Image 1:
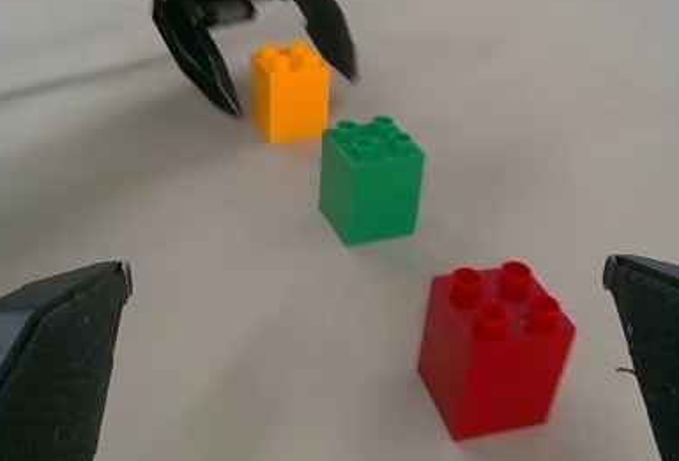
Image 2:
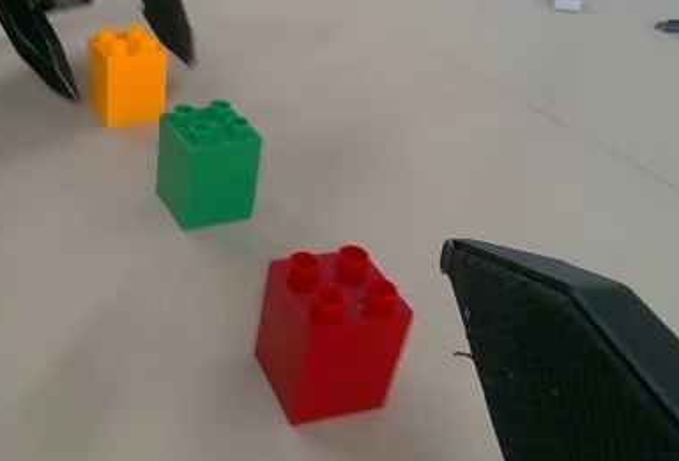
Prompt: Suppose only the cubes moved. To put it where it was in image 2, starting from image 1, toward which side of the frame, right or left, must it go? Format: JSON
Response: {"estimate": "left"}

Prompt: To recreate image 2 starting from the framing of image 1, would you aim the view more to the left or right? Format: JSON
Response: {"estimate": "right"}

